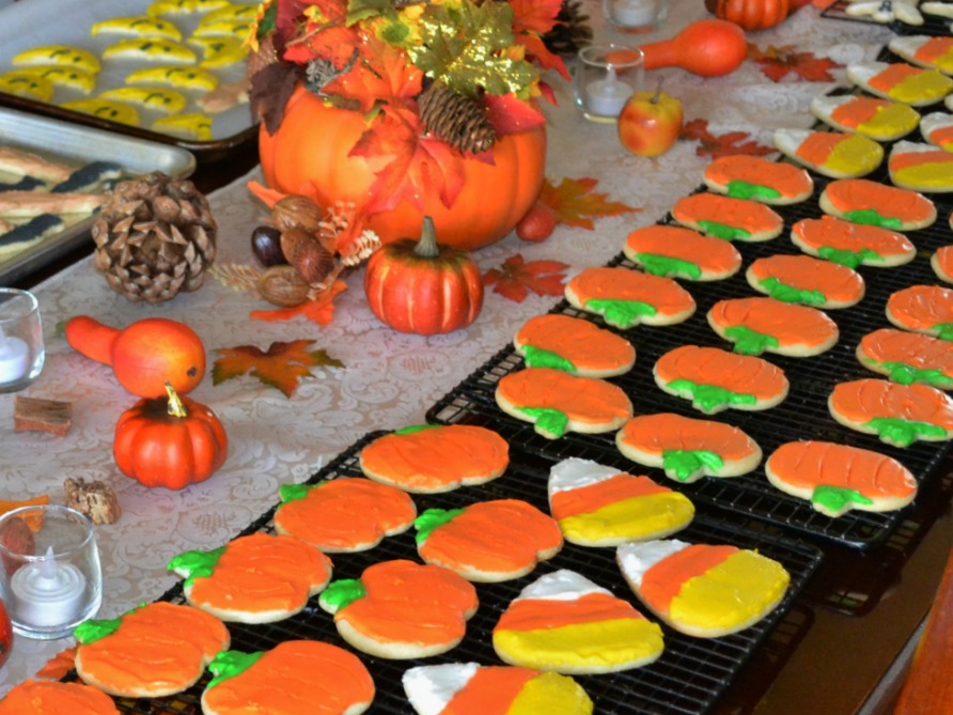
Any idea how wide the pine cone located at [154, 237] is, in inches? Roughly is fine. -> Approx. 3in.
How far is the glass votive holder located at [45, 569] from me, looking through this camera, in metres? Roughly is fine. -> Approx. 1.16m.
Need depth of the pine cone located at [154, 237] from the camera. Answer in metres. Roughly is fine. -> Approx. 1.43m.
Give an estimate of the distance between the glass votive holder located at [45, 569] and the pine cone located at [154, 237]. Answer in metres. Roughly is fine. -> Approx. 0.33m.
